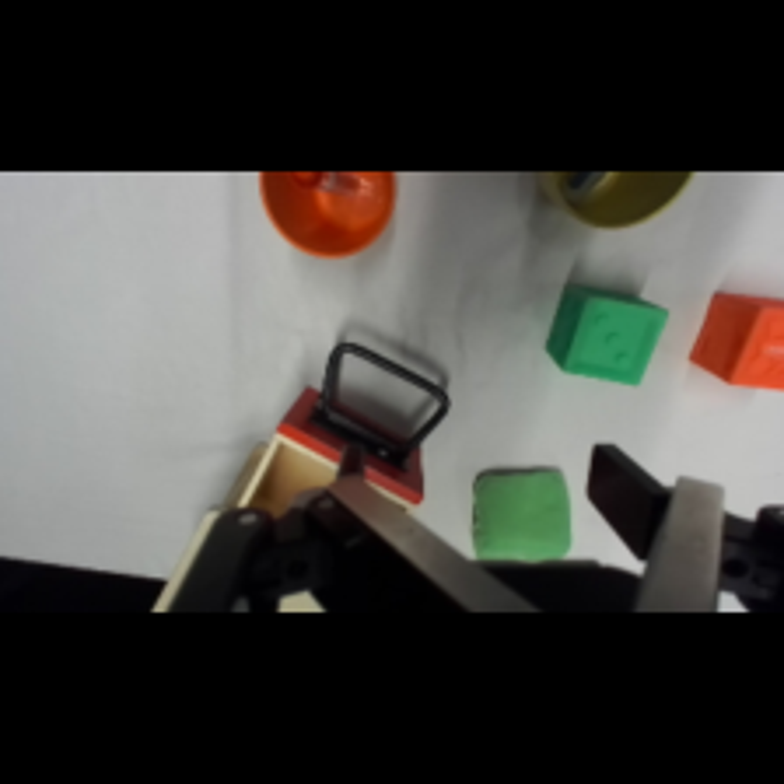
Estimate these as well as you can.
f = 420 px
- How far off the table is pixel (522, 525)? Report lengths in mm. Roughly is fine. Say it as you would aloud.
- thirty-two millimetres
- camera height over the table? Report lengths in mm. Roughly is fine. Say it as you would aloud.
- three hundred forty-six millimetres
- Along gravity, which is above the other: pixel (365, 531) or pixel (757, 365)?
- pixel (365, 531)
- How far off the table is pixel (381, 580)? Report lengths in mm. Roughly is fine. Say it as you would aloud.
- two hundred eighty millimetres
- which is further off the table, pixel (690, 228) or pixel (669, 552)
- pixel (669, 552)
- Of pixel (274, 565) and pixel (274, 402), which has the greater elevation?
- pixel (274, 565)
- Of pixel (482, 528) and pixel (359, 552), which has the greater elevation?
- pixel (359, 552)
